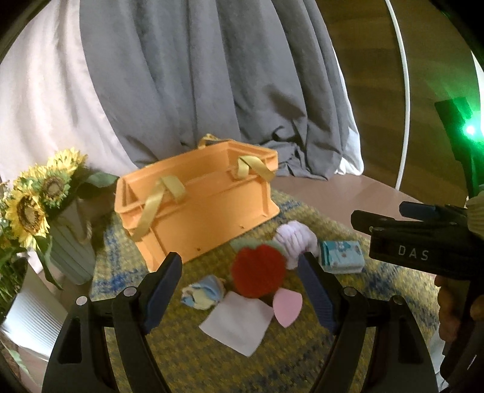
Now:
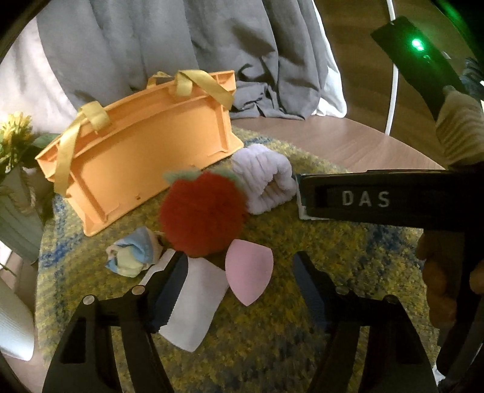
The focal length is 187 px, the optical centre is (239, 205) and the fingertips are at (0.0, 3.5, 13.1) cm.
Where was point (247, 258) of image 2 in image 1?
[287, 300]
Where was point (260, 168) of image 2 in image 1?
[297, 241]
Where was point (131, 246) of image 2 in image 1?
[205, 288]
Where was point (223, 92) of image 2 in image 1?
[268, 173]
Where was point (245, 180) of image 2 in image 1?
[286, 248]
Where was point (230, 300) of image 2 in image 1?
[274, 324]
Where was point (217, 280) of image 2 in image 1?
[267, 313]
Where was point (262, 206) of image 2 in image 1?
[295, 264]
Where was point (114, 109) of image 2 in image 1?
[190, 185]
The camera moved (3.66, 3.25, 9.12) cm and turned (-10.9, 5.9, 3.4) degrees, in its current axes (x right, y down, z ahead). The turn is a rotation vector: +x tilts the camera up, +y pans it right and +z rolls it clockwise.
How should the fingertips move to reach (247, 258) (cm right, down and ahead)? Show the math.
Match in image 1: (287, 300)
Lens distortion: too large to triangulate
Estimated depth ≈ 13.4 cm
Right of the camera = (x - centre x) * depth / focal length = (247 - 239) * 13.4 / 187 = 0.6 cm
Down from the camera = (y - centre y) * depth / focal length = (258 - 205) * 13.4 / 187 = 3.8 cm
Offset = (right, down, depth) - fingertips = (0.6, 3.8, 13.4) - (0.0, 3.5, 13.1) = (0.6, 0.3, 0.3) cm
Between the fingers? yes
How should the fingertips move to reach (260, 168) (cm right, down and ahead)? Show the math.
Match in image 1: (297, 241)
Lens distortion: too large to triangulate
Estimated depth ≈ 17.0 cm
Right of the camera = (x - centre x) * depth / focal length = (260 - 239) * 17.0 / 187 = 1.9 cm
Down from the camera = (y - centre y) * depth / focal length = (168 - 205) * 17.0 / 187 = -3.4 cm
Offset = (right, down, depth) - fingertips = (1.9, -3.4, 17.0) - (0.0, 3.5, 13.1) = (1.9, -6.9, 3.9) cm
Between the fingers? no
